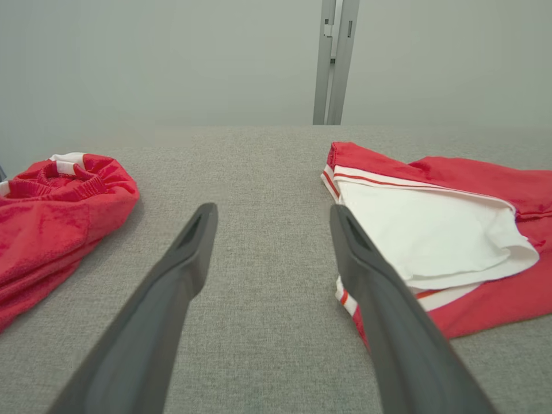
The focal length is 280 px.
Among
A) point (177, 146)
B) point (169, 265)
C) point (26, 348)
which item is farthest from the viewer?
point (177, 146)

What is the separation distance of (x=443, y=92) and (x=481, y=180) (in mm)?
607

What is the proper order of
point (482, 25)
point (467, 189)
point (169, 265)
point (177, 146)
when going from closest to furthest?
point (169, 265) < point (467, 189) < point (177, 146) < point (482, 25)

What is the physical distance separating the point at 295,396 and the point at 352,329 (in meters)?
0.056

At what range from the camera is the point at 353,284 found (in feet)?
0.281

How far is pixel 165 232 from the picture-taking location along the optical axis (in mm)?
256

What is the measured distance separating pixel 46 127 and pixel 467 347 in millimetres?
1040

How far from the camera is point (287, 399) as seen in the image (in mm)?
167

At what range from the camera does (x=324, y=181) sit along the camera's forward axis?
0.311m

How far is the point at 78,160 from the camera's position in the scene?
30.0cm

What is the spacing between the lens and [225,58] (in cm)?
68.6

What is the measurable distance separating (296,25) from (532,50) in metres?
0.614

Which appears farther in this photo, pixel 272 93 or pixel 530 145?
pixel 272 93

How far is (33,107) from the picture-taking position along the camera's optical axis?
732mm

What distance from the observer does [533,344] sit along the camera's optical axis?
19.0 cm

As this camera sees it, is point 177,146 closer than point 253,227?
No

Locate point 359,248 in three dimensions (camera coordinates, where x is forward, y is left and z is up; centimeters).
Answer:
(8.6, -2.5, -1.2)

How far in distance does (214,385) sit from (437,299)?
0.159m

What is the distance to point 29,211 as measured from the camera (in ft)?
0.686

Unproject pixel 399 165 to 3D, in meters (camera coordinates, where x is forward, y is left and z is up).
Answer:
(0.298, -0.129, 0.044)

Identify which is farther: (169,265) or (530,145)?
(530,145)

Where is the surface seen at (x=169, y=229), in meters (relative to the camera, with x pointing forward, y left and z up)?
(0.259, 0.099, -0.021)

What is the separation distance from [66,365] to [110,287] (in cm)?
5.7
